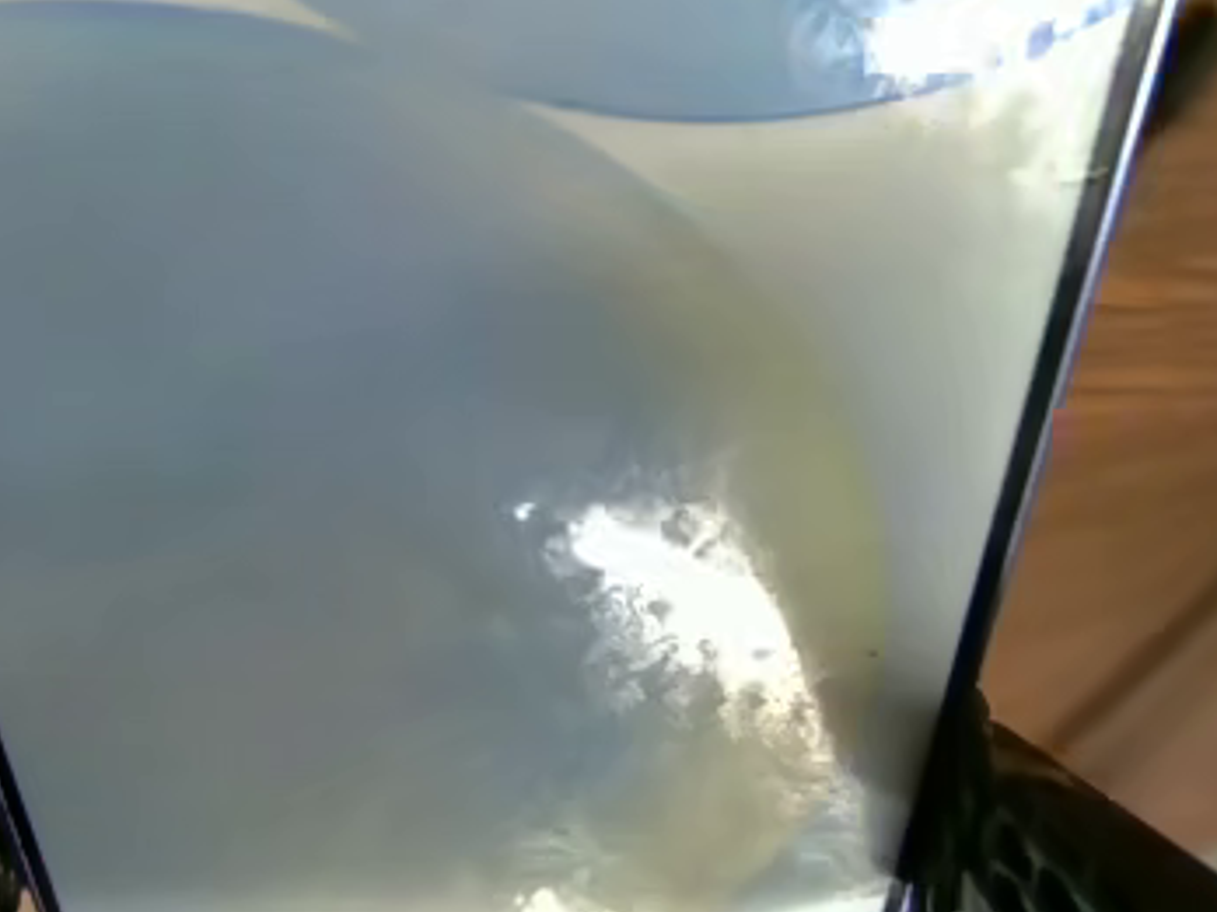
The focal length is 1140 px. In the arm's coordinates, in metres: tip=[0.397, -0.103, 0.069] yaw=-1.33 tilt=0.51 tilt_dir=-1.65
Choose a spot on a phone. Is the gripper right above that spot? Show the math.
Phone: pixel (449, 124)
Spot straight below the gripper: (485, 770)
Gap right in the image ≈ -0.002 m
Gap up in the image ≈ 0.058 m
Image right, in the arm's axes = (cos(yaw), sin(yaw)) = (cos(-1.33), sin(-1.33)) = (0.238, -0.971)
Image up, in the arm's axes = (-sin(yaw), cos(yaw)) = (0.971, 0.238)
Move = gap right × image right + gap up × image up = -0.002 × (0.238, -0.971) + 0.058 × (0.971, 0.238) = (0.056, 0.016) m
New position = tip + move = (0.397, -0.103) + (0.056, 0.016) = (0.453, -0.087) m
Distance to move = √(0.056² + 0.016²) = 0.058 m
Lined up (within 0.02 m)? 0.058 ≥ 0.02, so no
